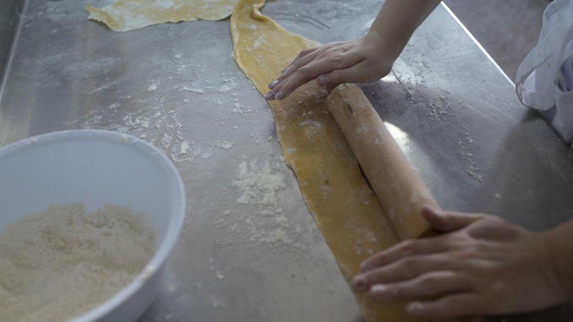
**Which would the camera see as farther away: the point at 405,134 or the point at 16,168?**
That's the point at 405,134.

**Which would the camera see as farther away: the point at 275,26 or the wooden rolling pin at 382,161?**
That's the point at 275,26.

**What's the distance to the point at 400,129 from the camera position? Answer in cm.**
It's 100.2 cm away.

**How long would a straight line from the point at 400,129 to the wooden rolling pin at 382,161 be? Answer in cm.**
Around 12.4 cm.

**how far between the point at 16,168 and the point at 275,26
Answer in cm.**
Approximately 52.1 cm.

